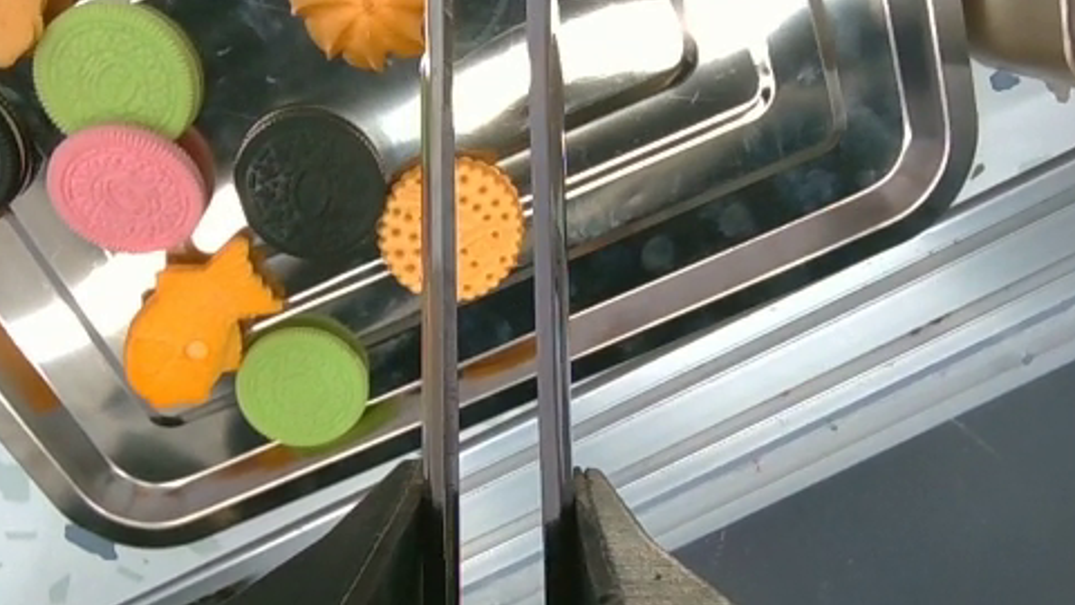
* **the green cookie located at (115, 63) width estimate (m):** 0.044
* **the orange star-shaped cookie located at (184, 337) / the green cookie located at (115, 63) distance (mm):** 85
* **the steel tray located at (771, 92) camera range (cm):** 29.6
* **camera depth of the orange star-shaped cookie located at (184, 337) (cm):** 28.0
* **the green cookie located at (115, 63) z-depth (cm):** 24.7
